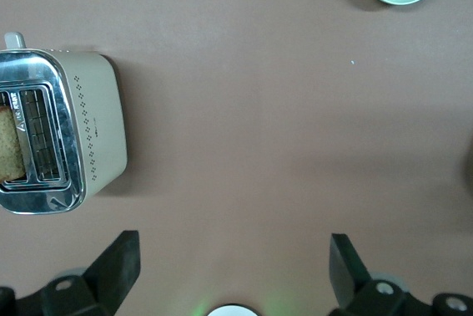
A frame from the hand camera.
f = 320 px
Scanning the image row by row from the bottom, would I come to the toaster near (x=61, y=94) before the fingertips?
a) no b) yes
a)
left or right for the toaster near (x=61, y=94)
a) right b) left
b)
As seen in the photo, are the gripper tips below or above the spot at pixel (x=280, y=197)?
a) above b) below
b)
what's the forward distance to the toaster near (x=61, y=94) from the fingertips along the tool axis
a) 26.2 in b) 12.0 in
b)
